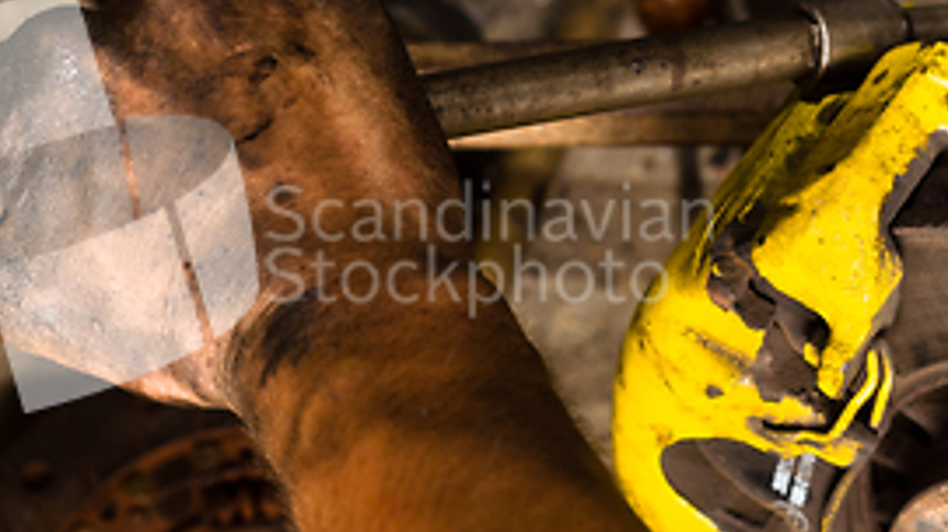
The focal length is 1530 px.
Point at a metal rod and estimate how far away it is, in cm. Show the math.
Pixel: (620, 75)
Edge pixels: (432, 103), (813, 43)
Apparent span = √((813 − 432)² + (103 − 43)²) = 386 px
Actual span ≈ 13.0 cm
Distance = focal length × actual span ÷ apparent span = 1530 × 13.0 ÷ 386 = 51.5 cm
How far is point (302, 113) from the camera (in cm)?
46.0
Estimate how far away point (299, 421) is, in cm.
43.9
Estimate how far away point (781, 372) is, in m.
0.48
